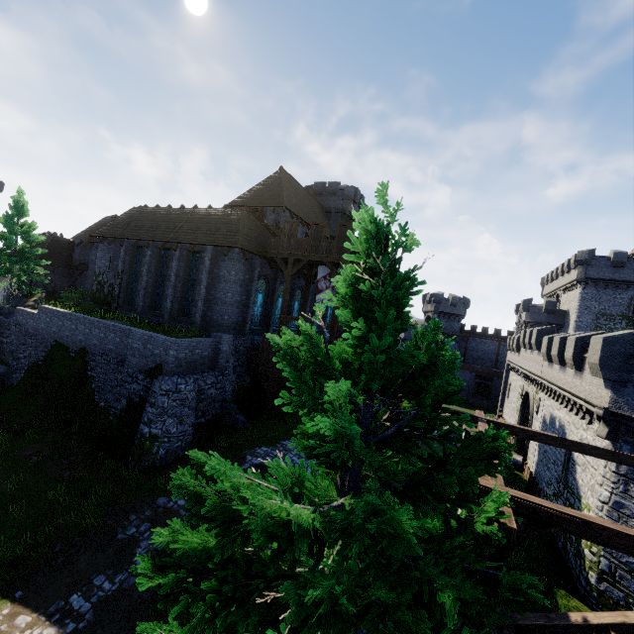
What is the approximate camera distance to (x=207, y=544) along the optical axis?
3.67 metres

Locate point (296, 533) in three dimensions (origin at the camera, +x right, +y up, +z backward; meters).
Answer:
(-0.16, -1.71, -2.50)

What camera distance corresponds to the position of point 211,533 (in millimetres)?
3764

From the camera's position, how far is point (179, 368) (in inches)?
676

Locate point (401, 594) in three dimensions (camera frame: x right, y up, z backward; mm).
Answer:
(589, -1931, -2203)

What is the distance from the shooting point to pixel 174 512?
12.6m

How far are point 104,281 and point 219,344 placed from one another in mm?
14577

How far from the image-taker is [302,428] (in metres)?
4.99

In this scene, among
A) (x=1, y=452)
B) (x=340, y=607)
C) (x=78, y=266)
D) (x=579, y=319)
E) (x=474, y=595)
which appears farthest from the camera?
(x=579, y=319)

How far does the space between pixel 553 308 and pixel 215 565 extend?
2114 inches

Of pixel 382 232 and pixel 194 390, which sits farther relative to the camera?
pixel 194 390

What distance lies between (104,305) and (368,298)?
96.7 feet

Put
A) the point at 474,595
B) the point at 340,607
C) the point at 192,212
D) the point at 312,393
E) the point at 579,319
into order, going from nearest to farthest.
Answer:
the point at 340,607 → the point at 474,595 → the point at 312,393 → the point at 192,212 → the point at 579,319

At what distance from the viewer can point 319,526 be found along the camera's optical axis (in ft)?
8.54

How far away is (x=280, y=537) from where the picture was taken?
9.52 ft

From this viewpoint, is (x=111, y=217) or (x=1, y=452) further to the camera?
(x=111, y=217)

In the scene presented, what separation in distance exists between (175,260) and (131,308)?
5.79 metres

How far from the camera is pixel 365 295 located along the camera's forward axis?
336 centimetres

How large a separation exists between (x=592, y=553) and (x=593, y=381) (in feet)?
24.6

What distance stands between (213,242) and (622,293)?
47.5 metres

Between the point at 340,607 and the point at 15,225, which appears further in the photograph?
the point at 15,225

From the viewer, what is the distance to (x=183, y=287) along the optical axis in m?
22.7

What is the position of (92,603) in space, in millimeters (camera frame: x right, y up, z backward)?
(-6763, -8644, -9555)
